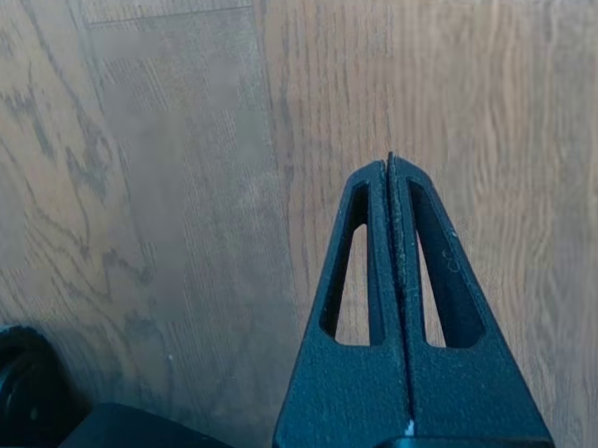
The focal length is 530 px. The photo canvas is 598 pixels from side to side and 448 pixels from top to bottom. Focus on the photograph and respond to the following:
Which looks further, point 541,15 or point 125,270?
point 125,270

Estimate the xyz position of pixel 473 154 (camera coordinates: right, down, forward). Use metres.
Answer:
(0.137, -0.055, 0.406)

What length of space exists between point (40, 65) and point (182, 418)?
1.154 ft

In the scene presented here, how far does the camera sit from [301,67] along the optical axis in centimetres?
39.6

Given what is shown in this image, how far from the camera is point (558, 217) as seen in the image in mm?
418

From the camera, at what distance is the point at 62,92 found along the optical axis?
0.43 meters

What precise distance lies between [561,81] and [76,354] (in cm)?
49.1

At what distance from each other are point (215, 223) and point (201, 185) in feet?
0.11

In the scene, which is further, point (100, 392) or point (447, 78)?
point (100, 392)

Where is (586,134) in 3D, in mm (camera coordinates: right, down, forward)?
(219, -68, 388)

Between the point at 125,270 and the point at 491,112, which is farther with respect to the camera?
the point at 125,270

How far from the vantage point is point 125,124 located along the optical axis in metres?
0.43

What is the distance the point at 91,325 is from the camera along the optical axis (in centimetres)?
51.9

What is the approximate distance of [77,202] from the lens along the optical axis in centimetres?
46.7

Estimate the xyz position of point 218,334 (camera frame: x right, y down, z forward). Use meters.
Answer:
(-0.072, 0.100, 0.506)

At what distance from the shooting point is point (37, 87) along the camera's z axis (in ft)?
1.41

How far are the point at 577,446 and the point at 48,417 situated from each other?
50.1 cm

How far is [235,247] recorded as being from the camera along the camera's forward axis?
46.6cm

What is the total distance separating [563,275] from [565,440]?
0.19 m

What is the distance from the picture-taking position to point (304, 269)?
470 mm

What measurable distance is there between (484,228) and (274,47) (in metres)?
0.22
